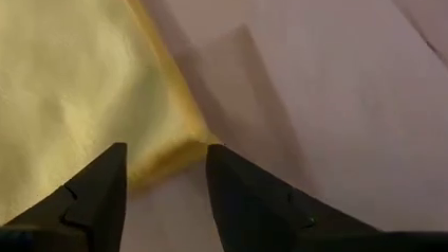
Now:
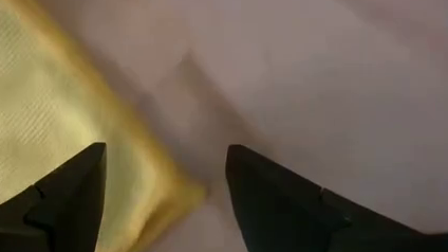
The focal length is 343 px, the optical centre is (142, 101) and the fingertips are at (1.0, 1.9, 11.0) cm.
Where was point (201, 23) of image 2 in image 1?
[265, 3]
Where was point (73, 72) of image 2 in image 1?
[122, 0]
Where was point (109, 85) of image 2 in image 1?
[156, 29]
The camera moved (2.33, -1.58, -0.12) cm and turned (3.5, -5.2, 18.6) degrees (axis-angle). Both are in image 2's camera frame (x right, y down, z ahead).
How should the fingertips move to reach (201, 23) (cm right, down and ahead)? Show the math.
Same point in image 1: (265, 3)
Lens distortion: small
Without the rotation = (265, 3) rotated by (-3.5, 5.2, -18.6) degrees = (263, -17)
Parallax in x = 263 - 201 = 62 px
Pixels from centre = 263 - 142 = 121 px
Depth = (focal length * move right - pixels from centre * move ahead) / parallax = (343 * 2.33 - 121 * (-0.12)) / 62 = (799.19 - (-14.52)) / 62 = 813.71 / 62 = 13.1 cm
Right of the camera = (x - centre x) * depth / focal length = (201 - 142) * 13.1 / 343 = 2.3 cm
Down from the camera = (y - centre y) * depth / focal length = (23 - 101) * 13.1 / 343 = -3.0 cm
From the fingertips = (right, down, depth) - fingertips = (2.3, -3.0, 13.1) - (1.0, 1.9, 11.0) = (1.3, -4.9, 2.1) cm
Would the fingertips close on that exact spot? no
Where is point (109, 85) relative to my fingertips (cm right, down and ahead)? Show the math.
Same point in image 1: (156, 29)
Lens distortion: small
Without the rotation = (156, 29) rotated by (-3.5, 5.2, -18.6) degrees = (166, 44)
Parallax in x = 166 - 109 = 57 px
Pixels from centre = 166 - 142 = 24 px
Depth = (focal length * move right - pixels from centre * move ahead) / parallax = (343 * 2.33 - 24 * (-0.12)) / 57 = (799.19 - (-2.88)) / 57 = 802.07 / 57 = 14.1 cm
Right of the camera = (x - centre x) * depth / focal length = (109 - 142) * 14.1 / 343 = -1.4 cm
Down from the camera = (y - centre y) * depth / focal length = (85 - 101) * 14.1 / 343 = -0.7 cm
From the fingertips = (right, down, depth) - fingertips = (-1.4, -0.7, 14.1) - (1.0, 1.9, 11.0) = (-2.4, -2.6, 3.1) cm
Would the fingertips close on that exact spot? no
